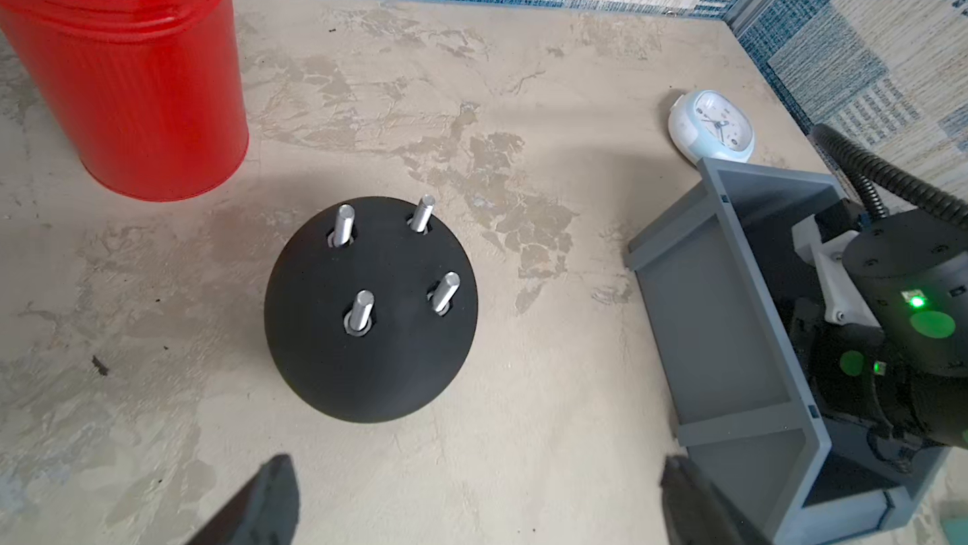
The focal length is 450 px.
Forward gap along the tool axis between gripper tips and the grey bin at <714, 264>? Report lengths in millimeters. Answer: 226 mm.
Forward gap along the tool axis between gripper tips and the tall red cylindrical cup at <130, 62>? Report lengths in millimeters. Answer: 167 mm.
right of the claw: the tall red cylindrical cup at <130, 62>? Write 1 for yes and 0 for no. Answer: 0
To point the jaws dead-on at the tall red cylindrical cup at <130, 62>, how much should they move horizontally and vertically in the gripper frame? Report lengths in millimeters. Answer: 171 mm to the left / 54 mm up.
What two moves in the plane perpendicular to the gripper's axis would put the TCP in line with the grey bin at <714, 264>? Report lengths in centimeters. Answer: 17.2 cm to the right / 9.0 cm down.
